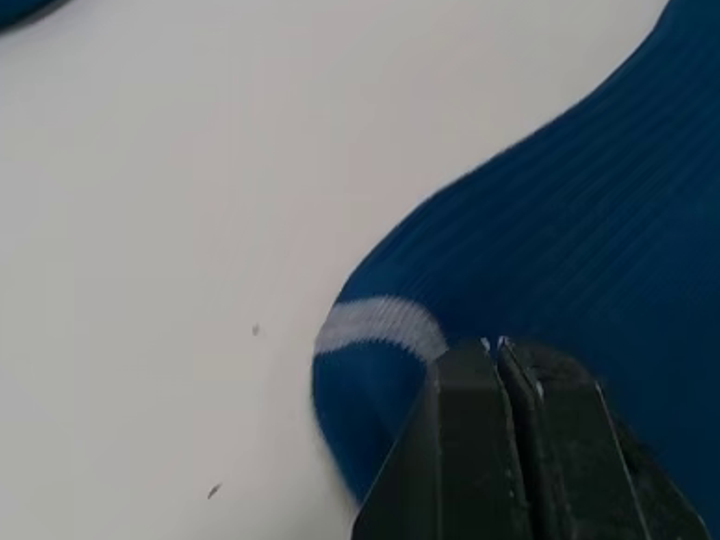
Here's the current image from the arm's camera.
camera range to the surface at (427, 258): 12.0 cm.
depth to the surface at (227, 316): 12.6 cm.
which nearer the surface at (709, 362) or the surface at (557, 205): The surface at (709, 362).
